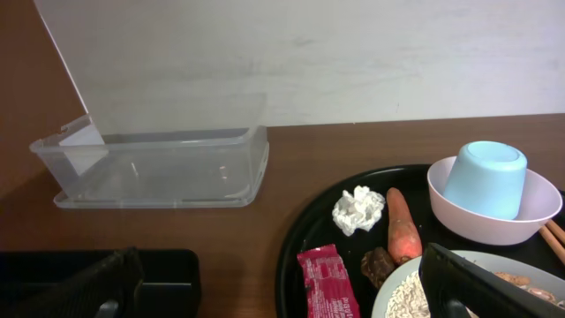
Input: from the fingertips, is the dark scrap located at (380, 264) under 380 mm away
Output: yes
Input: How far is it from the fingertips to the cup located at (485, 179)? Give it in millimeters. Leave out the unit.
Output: 276
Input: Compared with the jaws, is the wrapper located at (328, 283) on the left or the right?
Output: right
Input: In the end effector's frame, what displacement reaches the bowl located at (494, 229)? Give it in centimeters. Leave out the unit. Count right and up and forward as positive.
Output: [20.8, -11.2, 15.0]
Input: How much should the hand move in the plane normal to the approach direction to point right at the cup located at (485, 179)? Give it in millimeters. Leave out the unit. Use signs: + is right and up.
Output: [201, -71]
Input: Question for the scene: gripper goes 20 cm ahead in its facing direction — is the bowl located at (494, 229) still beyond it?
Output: no
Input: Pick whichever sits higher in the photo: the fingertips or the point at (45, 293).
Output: the fingertips
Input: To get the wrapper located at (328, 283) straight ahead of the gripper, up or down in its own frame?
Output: down
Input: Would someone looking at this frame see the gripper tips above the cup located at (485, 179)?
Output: no
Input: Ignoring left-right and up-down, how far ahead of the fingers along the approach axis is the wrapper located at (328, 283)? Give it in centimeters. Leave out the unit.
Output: 11.2
